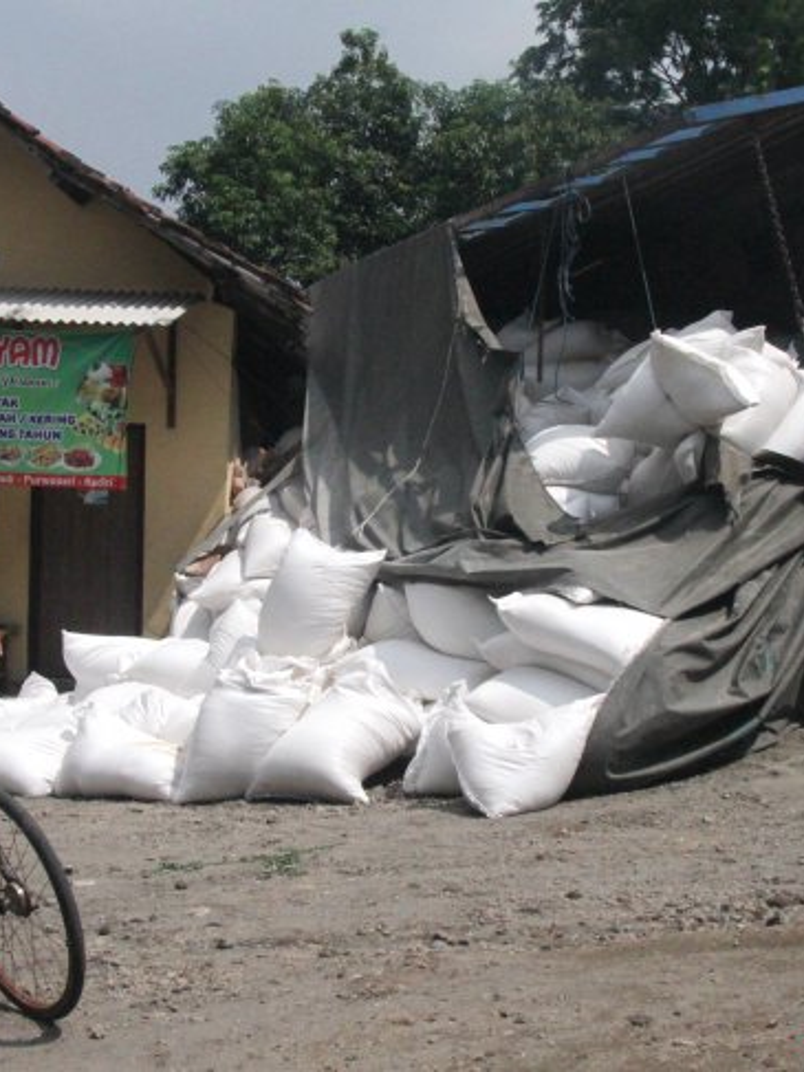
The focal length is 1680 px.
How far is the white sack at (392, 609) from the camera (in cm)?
774.6
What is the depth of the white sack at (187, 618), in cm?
920.7
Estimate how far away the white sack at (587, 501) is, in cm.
782.0
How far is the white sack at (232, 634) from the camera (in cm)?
839.8
